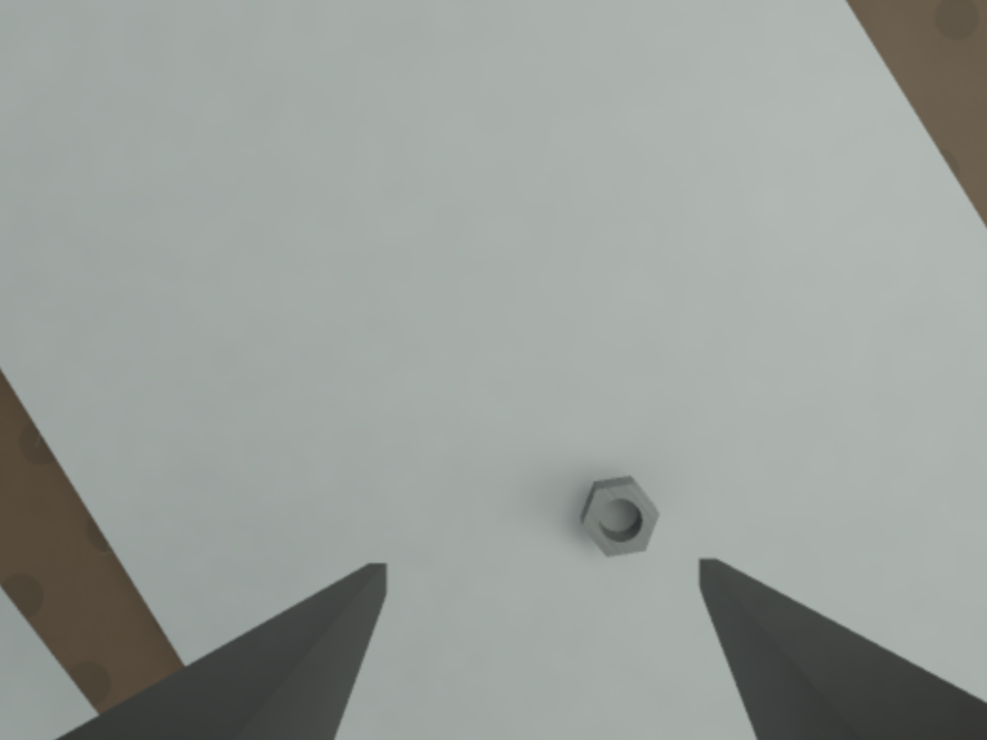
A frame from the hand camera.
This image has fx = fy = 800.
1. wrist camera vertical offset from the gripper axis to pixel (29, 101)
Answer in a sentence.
Seen from the wrist camera, pixel (29, 101) sits off the gripper axis vertically, at 3.8 inches up.
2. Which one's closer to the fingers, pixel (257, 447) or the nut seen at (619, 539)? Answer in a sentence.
Between pixel (257, 447) and the nut seen at (619, 539), my fingertips are closest to the nut seen at (619, 539).
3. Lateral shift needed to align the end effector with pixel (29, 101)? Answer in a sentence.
The horizontal offset in the image from the tool tip to pixel (29, 101) is 5.9 inches left.
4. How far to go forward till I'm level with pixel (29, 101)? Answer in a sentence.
Depth-wise, along the approach, pixel (29, 101) lies in front of the fingers by 4.5 inches.
